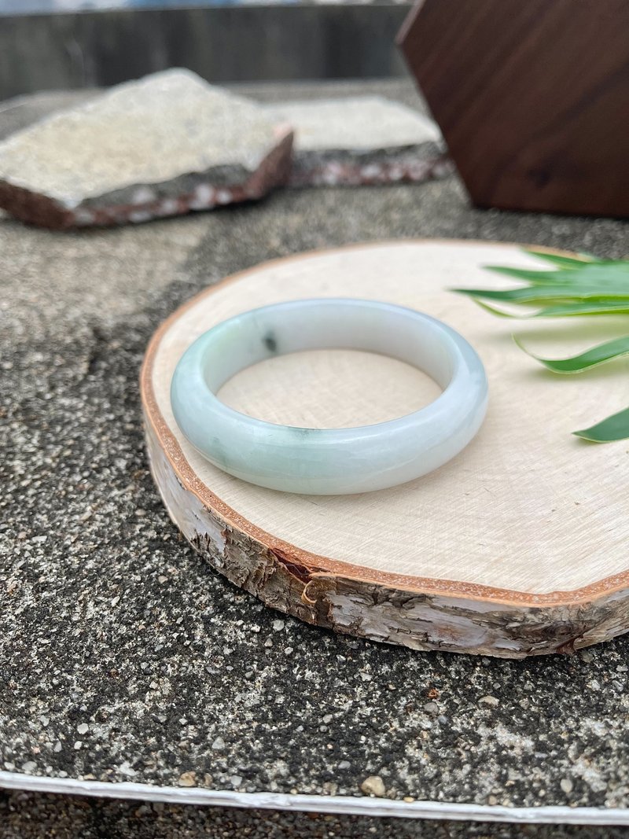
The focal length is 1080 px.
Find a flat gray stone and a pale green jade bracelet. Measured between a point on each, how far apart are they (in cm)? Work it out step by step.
Flat gray stone: pixel (361, 141), depth: about 43.9 cm
Pale green jade bracelet: pixel (329, 447), depth: about 24.6 cm
Difference in the image plane: about 12.0 cm
Depth difference = 43.9 - 24.6 = 19.3 cm
Distance = sqrt(difference in the image plane^2 + depth difference^2) = sqrt(12.0^2 + 19.3^2) = 22.7 cm
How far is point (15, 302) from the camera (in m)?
0.343
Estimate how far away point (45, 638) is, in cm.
25.0
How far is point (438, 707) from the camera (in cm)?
24.0
